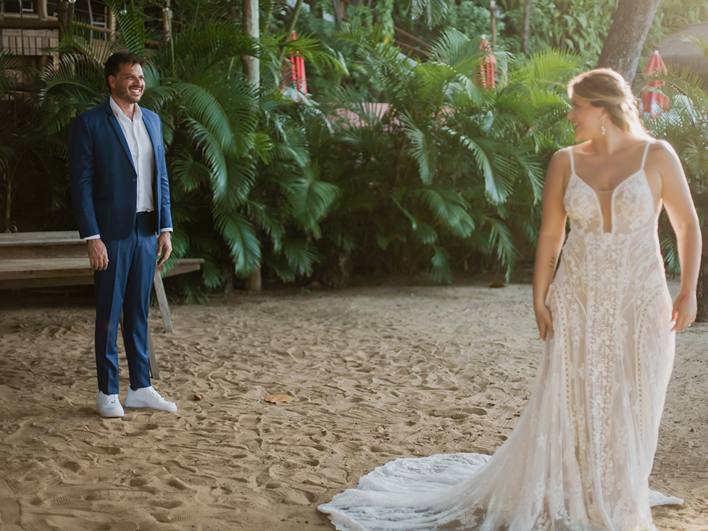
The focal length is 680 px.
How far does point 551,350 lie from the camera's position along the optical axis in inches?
106

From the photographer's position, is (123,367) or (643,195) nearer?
(643,195)

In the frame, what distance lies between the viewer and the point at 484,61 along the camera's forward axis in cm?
931

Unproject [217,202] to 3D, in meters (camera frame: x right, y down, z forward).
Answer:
(-1.49, -0.69, 7.50)

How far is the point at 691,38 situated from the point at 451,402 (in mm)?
8293

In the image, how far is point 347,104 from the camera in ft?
30.9

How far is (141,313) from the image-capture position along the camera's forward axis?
13.7 ft

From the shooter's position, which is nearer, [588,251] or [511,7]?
[588,251]

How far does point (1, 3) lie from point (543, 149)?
25.6ft

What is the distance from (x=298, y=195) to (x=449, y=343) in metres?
2.84

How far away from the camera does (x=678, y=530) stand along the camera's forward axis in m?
2.62

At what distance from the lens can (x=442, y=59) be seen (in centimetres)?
955

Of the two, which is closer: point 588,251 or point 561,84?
point 588,251

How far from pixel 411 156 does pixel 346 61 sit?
399 cm

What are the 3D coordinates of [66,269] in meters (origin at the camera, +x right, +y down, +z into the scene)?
(-2.10, 0.03, 5.01)

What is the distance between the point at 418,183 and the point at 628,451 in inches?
266

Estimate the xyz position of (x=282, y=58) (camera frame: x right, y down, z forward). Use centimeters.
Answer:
(-94, -275, 909)

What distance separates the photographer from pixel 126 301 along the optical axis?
4.16 metres

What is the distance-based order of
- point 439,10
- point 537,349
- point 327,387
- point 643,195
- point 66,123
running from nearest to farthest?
point 643,195, point 327,387, point 537,349, point 66,123, point 439,10

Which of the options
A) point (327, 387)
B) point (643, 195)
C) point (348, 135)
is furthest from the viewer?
point (348, 135)

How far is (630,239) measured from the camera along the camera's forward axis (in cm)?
258

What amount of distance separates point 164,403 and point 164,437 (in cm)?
48

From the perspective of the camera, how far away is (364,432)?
3.87 meters
